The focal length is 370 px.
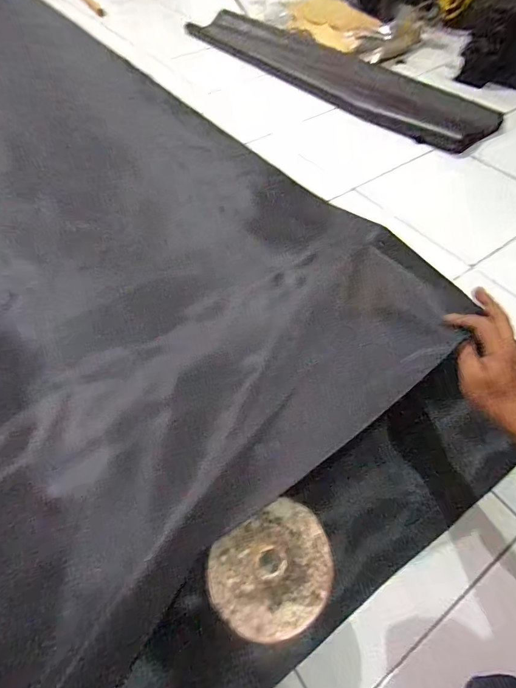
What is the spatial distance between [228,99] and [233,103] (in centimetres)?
2.9

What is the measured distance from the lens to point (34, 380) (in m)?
0.815

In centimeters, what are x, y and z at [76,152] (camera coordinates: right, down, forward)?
(-56.8, -59.8, 117.0)

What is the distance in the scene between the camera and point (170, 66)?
64.03 inches

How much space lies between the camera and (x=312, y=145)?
134.7cm

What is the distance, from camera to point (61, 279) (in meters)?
0.916

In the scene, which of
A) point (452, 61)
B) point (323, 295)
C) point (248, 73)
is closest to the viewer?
point (323, 295)

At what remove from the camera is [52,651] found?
0.492 m

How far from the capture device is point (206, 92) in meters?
1.517

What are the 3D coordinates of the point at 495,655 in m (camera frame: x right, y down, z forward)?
(0.307, 0.403, 0.472)

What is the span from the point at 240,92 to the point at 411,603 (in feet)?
5.534

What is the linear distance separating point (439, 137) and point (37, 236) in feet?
3.853

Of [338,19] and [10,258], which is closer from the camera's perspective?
[10,258]

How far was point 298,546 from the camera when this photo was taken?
41.9 centimetres

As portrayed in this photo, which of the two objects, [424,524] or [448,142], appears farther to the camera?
[448,142]

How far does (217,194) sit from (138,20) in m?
1.438

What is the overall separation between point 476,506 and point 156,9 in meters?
2.407

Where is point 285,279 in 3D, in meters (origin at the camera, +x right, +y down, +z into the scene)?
(0.065, -0.150, 0.868)

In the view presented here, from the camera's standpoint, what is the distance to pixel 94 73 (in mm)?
1512

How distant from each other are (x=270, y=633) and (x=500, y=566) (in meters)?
0.379

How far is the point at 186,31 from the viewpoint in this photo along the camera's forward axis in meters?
1.737

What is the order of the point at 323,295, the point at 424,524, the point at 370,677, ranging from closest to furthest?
1. the point at 370,677
2. the point at 424,524
3. the point at 323,295

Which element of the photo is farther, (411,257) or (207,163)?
(207,163)
